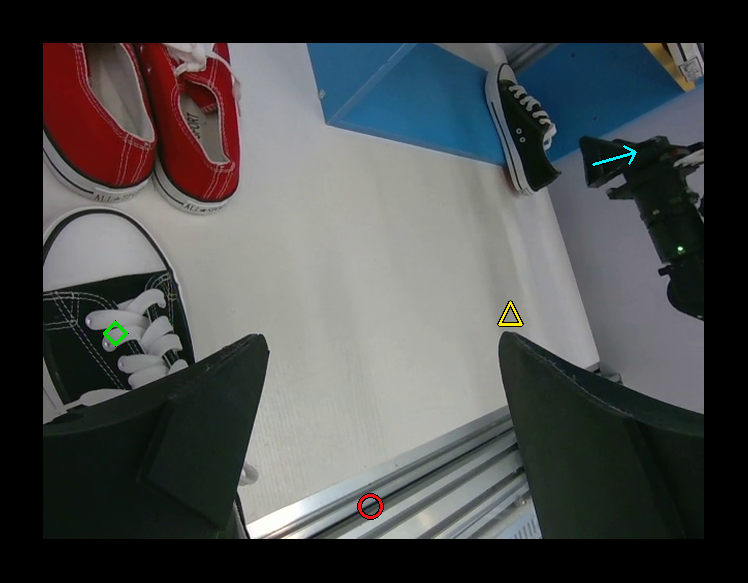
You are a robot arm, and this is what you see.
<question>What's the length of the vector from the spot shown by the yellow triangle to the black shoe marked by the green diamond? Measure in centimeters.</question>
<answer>around 52.0 centimeters</answer>
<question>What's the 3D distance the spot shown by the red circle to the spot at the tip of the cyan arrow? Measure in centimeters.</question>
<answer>around 53.1 centimeters</answer>
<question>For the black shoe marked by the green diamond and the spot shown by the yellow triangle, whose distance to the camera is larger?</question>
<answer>the spot shown by the yellow triangle</answer>
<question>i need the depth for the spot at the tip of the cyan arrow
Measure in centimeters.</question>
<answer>around 51.6 centimeters</answer>
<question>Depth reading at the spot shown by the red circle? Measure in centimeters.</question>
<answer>around 38.1 centimeters</answer>
